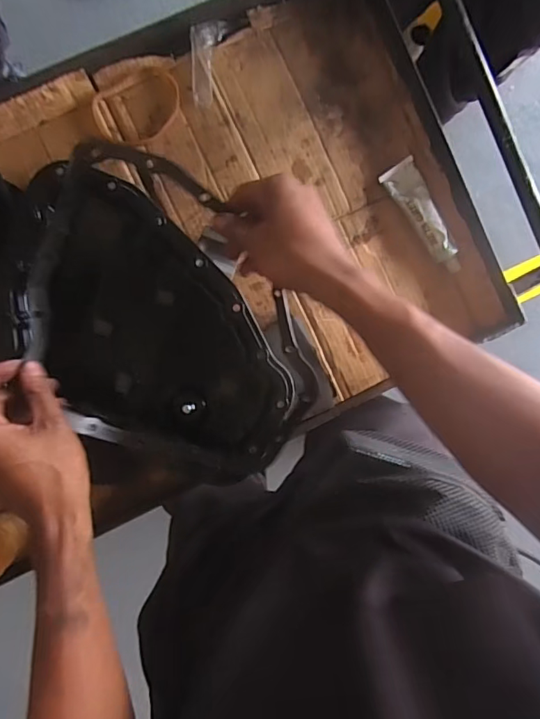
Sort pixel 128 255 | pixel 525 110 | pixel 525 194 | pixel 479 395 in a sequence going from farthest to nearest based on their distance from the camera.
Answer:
pixel 525 110, pixel 525 194, pixel 128 255, pixel 479 395

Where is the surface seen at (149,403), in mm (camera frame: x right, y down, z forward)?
(-134, 49, 553)

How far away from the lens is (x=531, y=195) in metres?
0.593

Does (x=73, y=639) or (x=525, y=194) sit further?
(x=525, y=194)

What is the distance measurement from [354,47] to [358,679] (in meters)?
0.614

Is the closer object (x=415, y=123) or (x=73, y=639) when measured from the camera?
(x=73, y=639)

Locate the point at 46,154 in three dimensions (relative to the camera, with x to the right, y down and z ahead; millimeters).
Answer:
(-245, -225, 543)

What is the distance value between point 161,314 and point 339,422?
0.272m

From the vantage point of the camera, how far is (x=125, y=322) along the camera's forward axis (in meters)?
0.545

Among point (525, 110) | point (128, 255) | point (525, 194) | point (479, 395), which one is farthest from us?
point (525, 110)

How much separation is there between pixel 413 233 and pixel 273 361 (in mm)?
236

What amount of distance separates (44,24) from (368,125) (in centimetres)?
111.8

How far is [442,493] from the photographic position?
0.438 metres

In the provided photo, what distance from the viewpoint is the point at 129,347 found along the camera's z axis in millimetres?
548

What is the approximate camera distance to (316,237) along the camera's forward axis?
1.295 ft

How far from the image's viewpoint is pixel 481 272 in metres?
0.585

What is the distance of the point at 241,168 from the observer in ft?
1.831

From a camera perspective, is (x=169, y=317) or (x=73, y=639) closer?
(x=73, y=639)

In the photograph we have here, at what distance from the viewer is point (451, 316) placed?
60.7 centimetres

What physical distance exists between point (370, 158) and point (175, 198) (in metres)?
0.229

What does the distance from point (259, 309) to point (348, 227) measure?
0.142m

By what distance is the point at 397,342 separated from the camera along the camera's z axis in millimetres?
379

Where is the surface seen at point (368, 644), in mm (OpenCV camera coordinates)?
(55, 159, 277)
